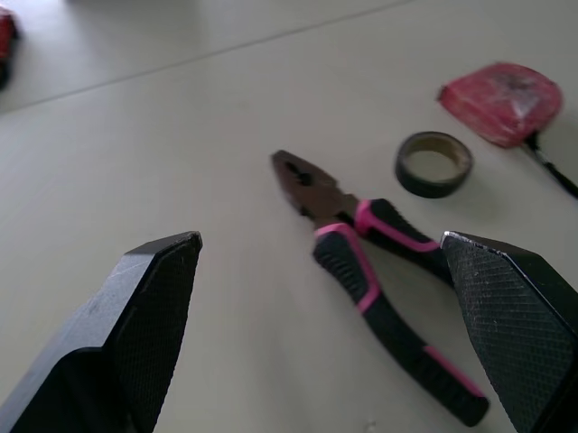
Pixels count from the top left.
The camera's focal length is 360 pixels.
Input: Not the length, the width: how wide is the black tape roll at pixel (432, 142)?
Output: 3.8 cm.
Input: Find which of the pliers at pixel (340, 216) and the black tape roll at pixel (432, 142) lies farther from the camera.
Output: The black tape roll.
